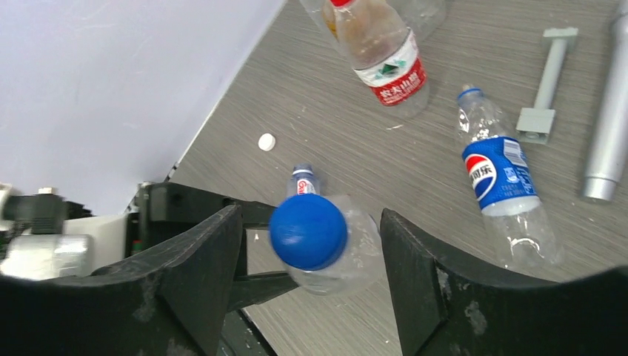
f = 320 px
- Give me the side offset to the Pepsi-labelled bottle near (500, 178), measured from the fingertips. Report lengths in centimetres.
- 19.6 cm to the right.
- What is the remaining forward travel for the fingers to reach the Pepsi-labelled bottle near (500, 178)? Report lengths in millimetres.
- 130 mm.
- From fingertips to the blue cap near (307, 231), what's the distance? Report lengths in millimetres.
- 26 mm.
